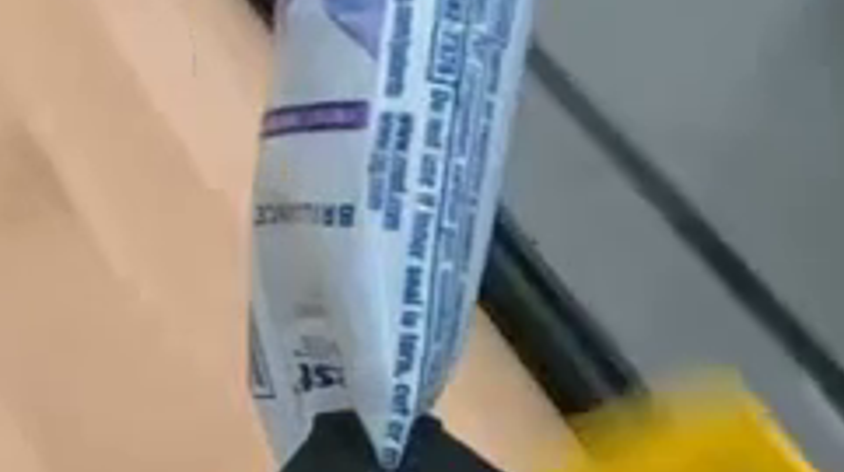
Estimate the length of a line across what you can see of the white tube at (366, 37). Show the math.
Physical size ≈ 2.3 cm
Endpoints: (277, 23), (520, 61)
Apparent size = √((520 − 277)² + (61 − 23)²) = 246 px
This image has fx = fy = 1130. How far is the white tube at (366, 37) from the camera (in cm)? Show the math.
Distance = focal length × physical size / apparent size = 1130 × 2.3 / 246 = 10.6 cm
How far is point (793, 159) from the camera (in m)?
1.915
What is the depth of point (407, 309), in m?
0.101
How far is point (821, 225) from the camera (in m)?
1.810
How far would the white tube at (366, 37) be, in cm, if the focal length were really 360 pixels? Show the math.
Distance = focal length × physical size / apparent size = 360 × 2.3 / 246 = 3.4 cm
